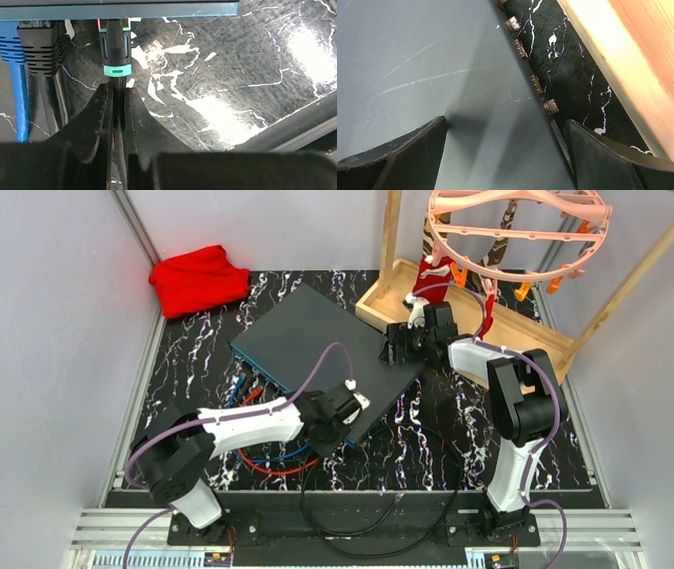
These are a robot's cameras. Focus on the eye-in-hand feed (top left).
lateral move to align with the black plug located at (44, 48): Left: 2.8 centimetres
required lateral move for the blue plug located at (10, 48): Left
